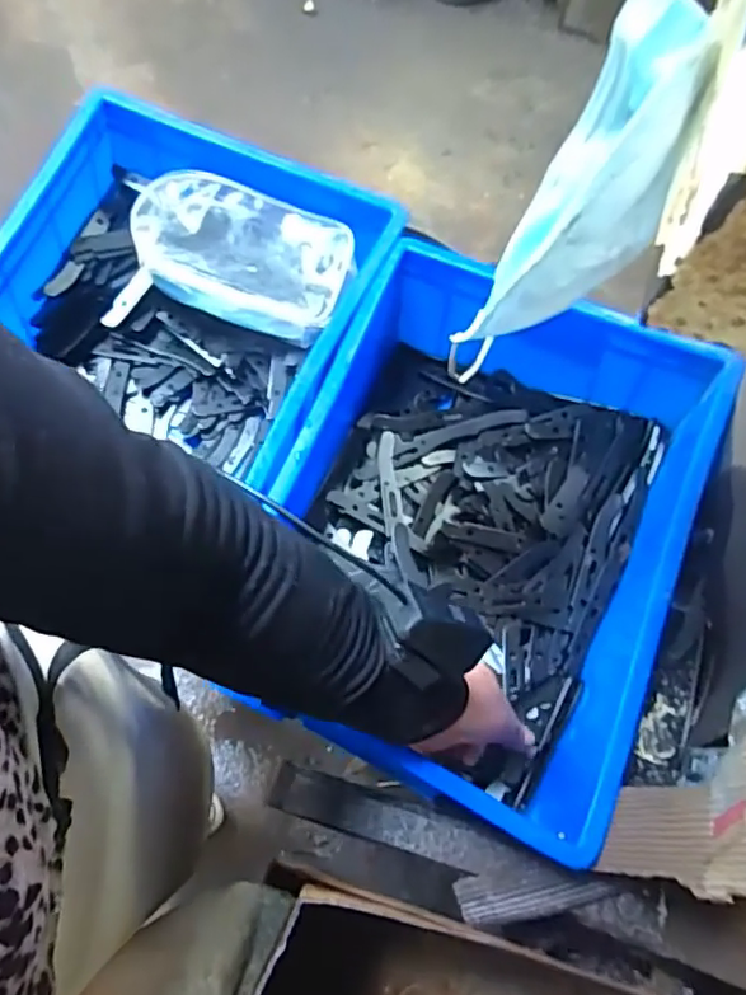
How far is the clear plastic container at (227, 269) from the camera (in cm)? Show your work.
Endpoints: (130, 213), (340, 294)
Real size ≈ 20.5 cm
Size in pixels = √((340 - 130)² + (294 - 213)²) = 225 px
Focal length ≈ 720 px
Depth = focal length · real size / size in pixels = 720 · 20.5 / 225 = 65.6 cm
